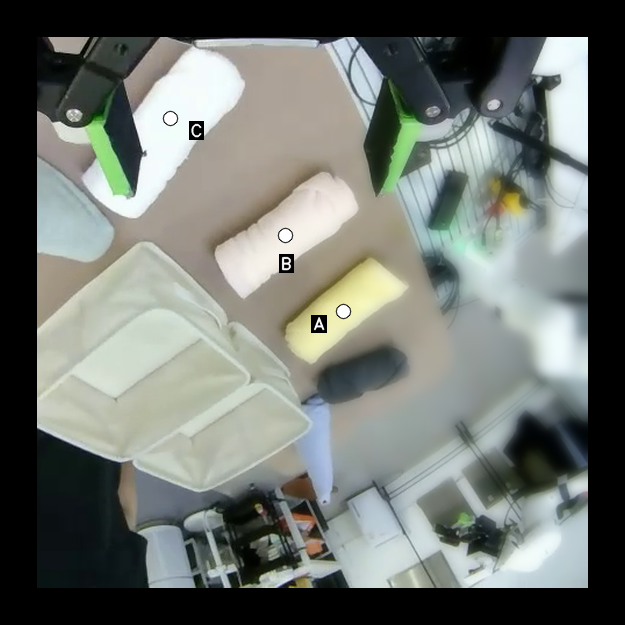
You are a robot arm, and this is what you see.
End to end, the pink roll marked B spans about 8 in.
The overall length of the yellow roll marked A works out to 9 in.
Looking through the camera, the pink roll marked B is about 22 in away.
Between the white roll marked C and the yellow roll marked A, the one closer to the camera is the white roll.
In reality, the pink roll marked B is 3 in wide.
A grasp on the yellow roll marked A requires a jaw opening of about 3 in.
